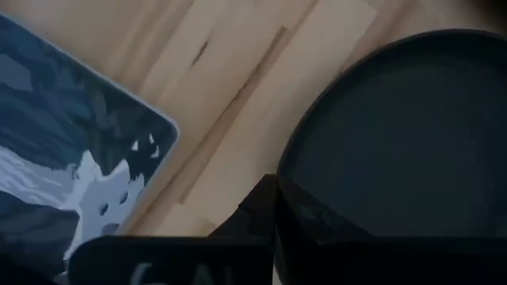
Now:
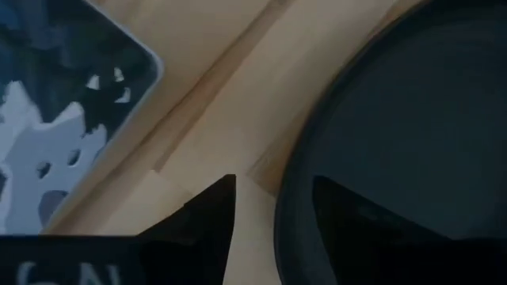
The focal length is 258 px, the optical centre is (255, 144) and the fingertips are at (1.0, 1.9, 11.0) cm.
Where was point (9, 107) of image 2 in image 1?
[82, 168]
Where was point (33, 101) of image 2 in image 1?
[97, 162]
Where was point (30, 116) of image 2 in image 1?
[95, 172]
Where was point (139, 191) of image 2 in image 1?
[169, 220]
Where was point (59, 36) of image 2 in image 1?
[114, 119]
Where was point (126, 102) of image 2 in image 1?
[157, 156]
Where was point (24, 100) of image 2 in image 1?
[92, 161]
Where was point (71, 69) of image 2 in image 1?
[121, 139]
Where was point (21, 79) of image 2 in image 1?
[89, 148]
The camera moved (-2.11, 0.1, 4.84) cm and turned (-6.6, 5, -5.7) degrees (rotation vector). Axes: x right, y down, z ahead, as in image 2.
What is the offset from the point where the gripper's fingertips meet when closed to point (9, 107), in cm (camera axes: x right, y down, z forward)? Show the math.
Same point in image 1: (82, 168)
Lens distortion: small
Corrected for the turn = (82, 168) rotated by (6.6, -5, 5.7) degrees = (47, 119)
Shift in x = 47 - 9 = 38 px
Pixels from centre = 47 - 255 = -208 px
Depth = (focal length * move right - pixels from centre * move ahead) / shift = (258 * (-2.11) - (-208) * 4.84) / 38 = (-544.38 - (-1006.72)) / 38 = 462.34 / 38 = 12.2 cm
Right of the camera ≈ -11.8 cm
Down from the camera ≈ -1.8 cm
Offset = (right, down, depth) - fingertips = (-11.8, -1.8, 12.2) - (1.0, 1.9, 11.0) = (-12.8, -3.7, 1.2) cm
Would closing now pinch that exact spot? no
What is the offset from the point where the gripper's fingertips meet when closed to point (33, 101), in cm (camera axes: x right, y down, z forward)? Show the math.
Same point in image 1: (97, 162)
Lens distortion: small
Corrected for the turn = (97, 162) rotated by (6.6, -5, 5.7) degrees = (64, 115)
Shift in x = 64 - 33 = 31 px
Pixels from centre = 64 - 255 = -191 px
Depth = (focal length * move right - pixels from centre * move ahead) / shift = (258 * (-2.11) - (-191) * 4.84) / 31 = (-544.38 - (-924.44)) / 31 = 380.06 / 31 = 12.3 cm
Right of the camera ≈ -10.8 cm
Down from the camera ≈ -2.1 cm
Offset = (right, down, depth) - fingertips = (-10.8, -2.1, 12.3) - (1.0, 1.9, 11.0) = (-11.8, -4.0, 1.3) cm
Would closing now pinch that exact spot? no
